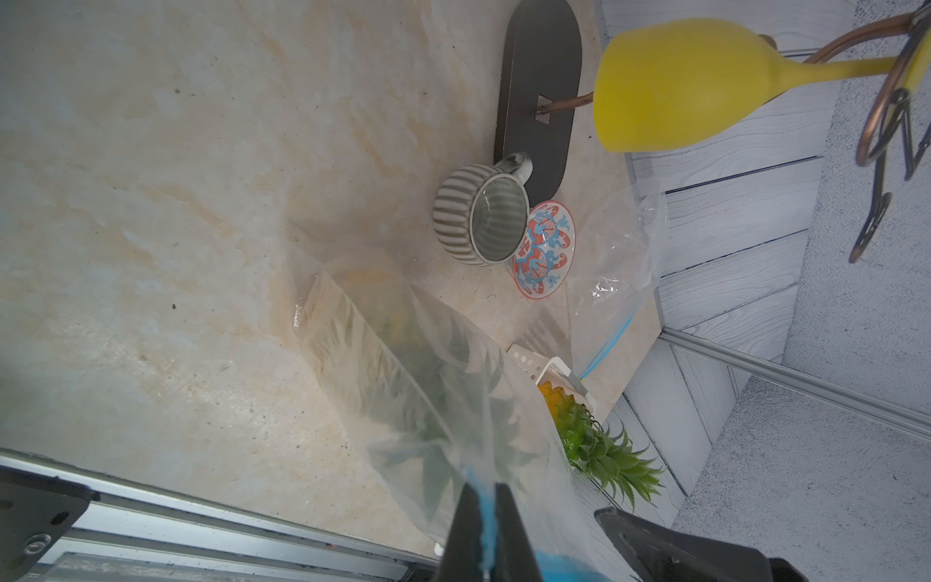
1. Let's figure out how wide the striped mug at (492,207) is. Give it in cm. Use a full sentence.
Side to side, the width of the striped mug at (492,207) is about 10.5 centimetres.
2. Need the closer of the pineapple at (602,455) and the striped mug at (492,207) to the camera. Use a full sentence.
Measured from the camera, the closer of the pineapple at (602,455) and the striped mug at (492,207) is the striped mug.
